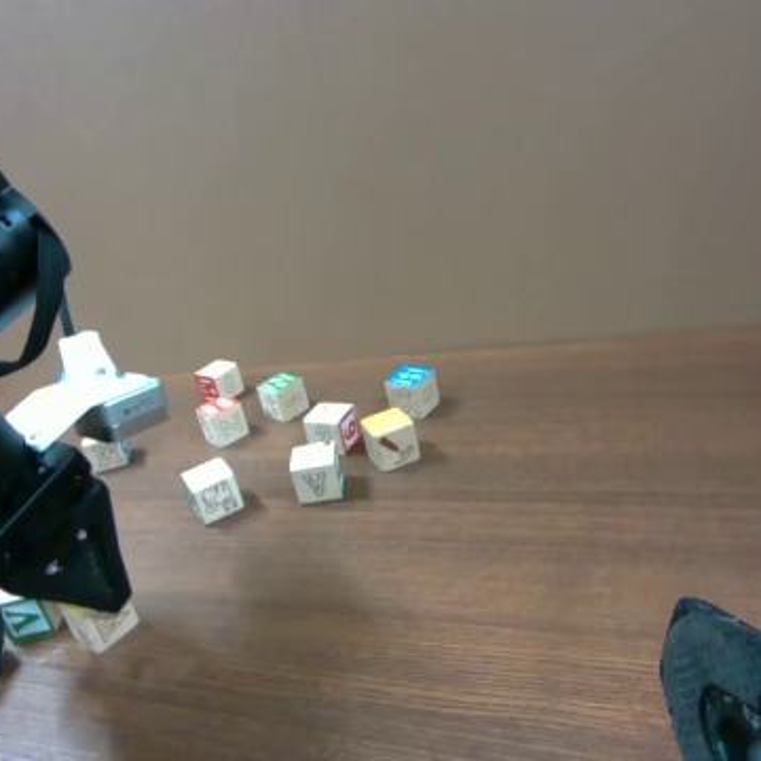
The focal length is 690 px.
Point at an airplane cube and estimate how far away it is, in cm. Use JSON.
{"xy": [282, 392], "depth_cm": 57.4}
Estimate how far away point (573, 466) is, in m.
0.43
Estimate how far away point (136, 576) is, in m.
0.43
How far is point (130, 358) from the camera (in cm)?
76.3
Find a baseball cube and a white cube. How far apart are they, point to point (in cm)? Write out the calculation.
Baseball cube: at (313, 461), depth ≈ 45.4 cm
White cube: at (210, 483), depth ≈ 45.6 cm
Gap in the image plane ≈ 7.0 cm
Depth gap = 45.6 - 45.4 = 0.2 cm
Distance = √(gap in the image plane² + depth gap²) = √(7.0² + 0.2²) = 7.0 cm
